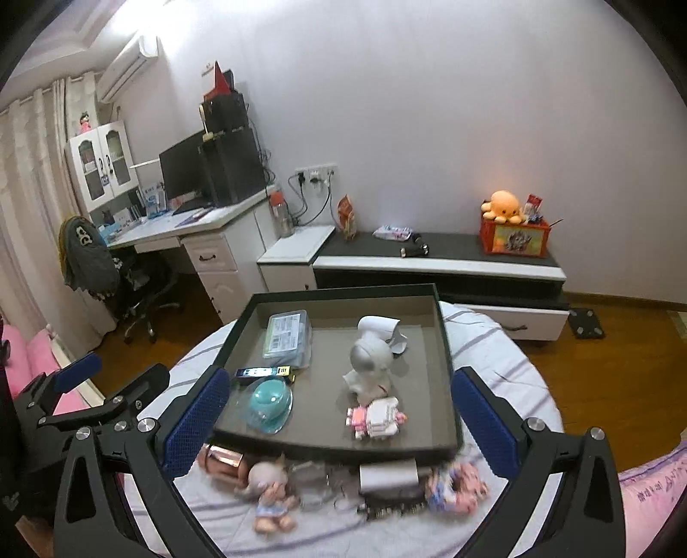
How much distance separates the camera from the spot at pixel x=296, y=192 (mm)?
The depth is 1394 millimetres.
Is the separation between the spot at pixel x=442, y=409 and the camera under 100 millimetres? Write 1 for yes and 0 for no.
0
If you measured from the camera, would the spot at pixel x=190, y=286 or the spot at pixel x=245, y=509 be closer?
Going with the spot at pixel x=245, y=509.
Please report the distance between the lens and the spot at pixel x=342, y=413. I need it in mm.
It's about 276 millimetres away.
